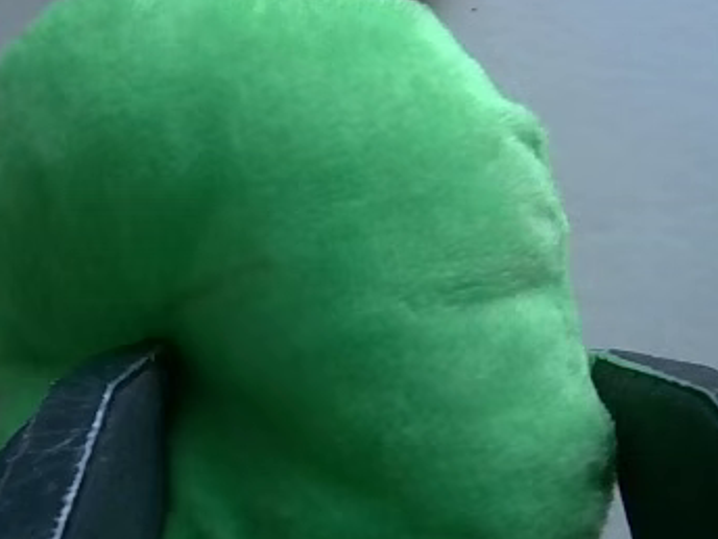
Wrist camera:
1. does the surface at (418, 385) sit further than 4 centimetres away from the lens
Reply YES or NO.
YES.
